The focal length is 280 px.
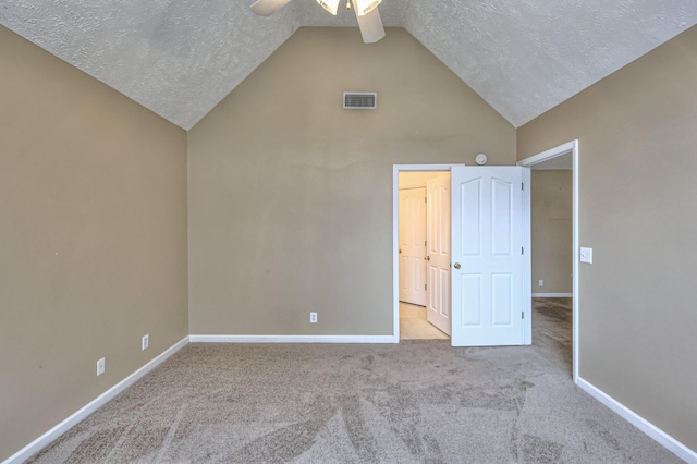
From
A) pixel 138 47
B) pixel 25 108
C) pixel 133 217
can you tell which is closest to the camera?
pixel 25 108

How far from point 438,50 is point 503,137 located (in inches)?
50.3

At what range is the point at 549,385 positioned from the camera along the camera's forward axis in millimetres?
2504

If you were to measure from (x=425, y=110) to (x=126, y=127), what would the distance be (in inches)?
121

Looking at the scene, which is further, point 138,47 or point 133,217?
point 133,217

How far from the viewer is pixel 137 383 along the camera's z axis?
8.29ft

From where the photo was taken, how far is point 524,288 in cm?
330

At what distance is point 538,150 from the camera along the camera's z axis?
3.02 metres

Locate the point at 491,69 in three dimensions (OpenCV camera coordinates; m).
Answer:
(1.48, -1.68, 2.94)

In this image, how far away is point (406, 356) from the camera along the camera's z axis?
305cm

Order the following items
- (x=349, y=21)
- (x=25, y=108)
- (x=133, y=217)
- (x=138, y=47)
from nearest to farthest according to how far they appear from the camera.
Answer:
(x=25, y=108), (x=138, y=47), (x=133, y=217), (x=349, y=21)

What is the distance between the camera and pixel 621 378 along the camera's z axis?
212cm

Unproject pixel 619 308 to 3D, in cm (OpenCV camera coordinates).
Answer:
(204, 58, 214)

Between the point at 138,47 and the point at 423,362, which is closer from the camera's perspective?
the point at 138,47

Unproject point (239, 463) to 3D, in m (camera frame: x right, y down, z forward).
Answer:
(-0.64, 1.36, 1.67)

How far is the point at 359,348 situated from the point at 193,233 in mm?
2389

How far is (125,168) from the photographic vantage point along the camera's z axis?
98.7 inches

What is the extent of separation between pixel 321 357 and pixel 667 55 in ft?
11.8

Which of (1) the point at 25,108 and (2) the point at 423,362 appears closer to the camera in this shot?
(1) the point at 25,108

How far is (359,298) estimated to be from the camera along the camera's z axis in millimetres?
3416

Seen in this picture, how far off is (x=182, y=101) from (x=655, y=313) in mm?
4373

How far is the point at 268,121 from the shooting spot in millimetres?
3410

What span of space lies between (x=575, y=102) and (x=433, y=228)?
6.36 ft
